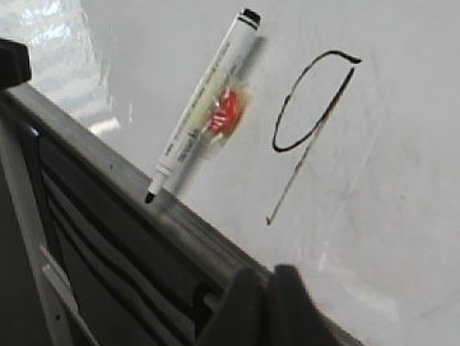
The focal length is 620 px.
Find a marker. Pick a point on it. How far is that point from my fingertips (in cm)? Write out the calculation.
Where the fingertips would meet: pixel (266, 312), depth: about 11.7 cm
Marker: pixel (241, 35), depth: about 40.4 cm
Forward = object depth - fingertip depth = 40.4 - 11.7 = 28.7 cm
Right of the fingertips: about -1.4 cm
Down from the fingertips: about -10.1 cm
Distance = sqrt(forward^2 + right^2 + down^2) = sqrt(28.7^2 + (-1.4)^2 + (-10.1)^2) = 30.5 cm
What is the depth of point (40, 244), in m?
1.06
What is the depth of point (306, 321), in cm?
9.0
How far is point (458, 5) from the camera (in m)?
0.32
